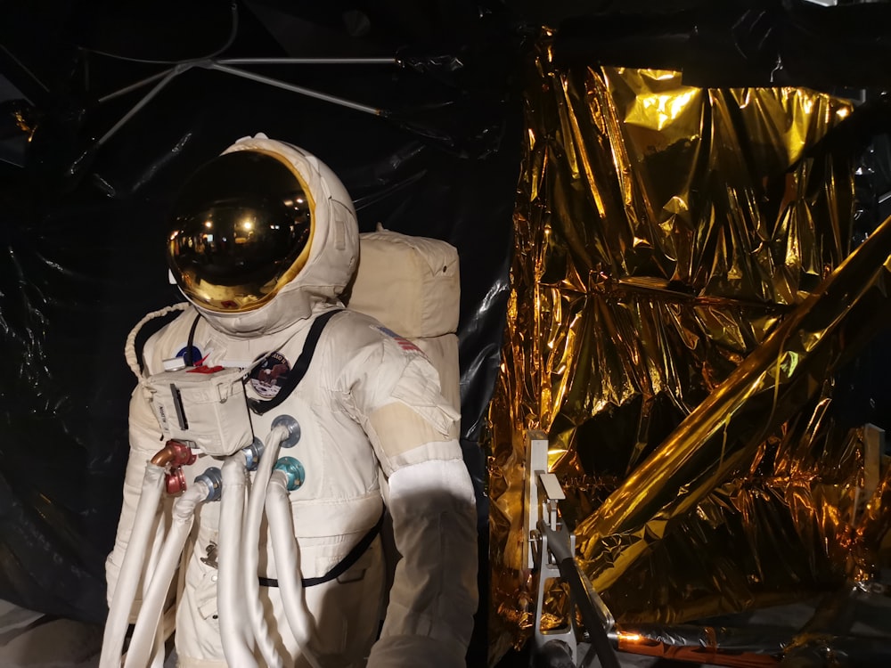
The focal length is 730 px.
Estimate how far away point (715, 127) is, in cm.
192.6
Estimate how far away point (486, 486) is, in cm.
200.5
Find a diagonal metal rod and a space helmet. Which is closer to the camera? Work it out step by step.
Diagonal metal rod: pixel (291, 87), depth ~ 196.6 cm
Space helmet: pixel (261, 238), depth ~ 133.5 cm
Depths: 133.5 < 196.6
Answer: space helmet
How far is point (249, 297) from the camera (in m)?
1.375
